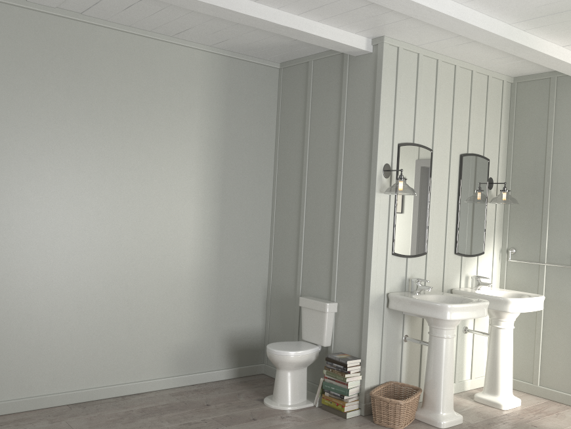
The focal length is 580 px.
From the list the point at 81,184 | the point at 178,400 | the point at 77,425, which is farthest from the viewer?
the point at 178,400

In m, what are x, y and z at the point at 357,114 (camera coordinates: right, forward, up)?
(0.54, 4.49, 0.76)

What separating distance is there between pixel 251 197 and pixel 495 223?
2199 millimetres

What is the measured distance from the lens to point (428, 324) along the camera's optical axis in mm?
4361

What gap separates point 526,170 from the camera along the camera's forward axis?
5.35 metres

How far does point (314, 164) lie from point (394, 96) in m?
0.84

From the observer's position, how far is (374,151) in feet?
14.2

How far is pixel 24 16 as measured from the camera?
374cm

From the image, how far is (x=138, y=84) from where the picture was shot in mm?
4307

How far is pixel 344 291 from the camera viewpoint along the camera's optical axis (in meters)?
4.52

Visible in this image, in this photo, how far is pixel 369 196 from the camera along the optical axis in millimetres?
4373

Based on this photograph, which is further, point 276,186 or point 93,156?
point 276,186

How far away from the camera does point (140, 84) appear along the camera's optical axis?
4.32 metres

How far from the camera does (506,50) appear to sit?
427cm

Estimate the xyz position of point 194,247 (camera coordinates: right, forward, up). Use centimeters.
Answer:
(-74, 469, -27)

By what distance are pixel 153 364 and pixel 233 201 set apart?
4.89ft

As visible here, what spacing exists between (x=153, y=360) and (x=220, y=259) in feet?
3.24

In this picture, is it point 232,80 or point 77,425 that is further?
point 232,80

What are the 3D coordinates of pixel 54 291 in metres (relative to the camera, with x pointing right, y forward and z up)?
(-1.62, 3.94, -0.54)

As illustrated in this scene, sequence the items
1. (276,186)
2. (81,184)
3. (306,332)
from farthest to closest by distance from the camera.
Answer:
1. (276,186)
2. (306,332)
3. (81,184)

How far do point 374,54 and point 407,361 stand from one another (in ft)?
7.76

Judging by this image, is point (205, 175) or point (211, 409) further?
point (205, 175)

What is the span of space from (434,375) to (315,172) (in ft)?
5.87
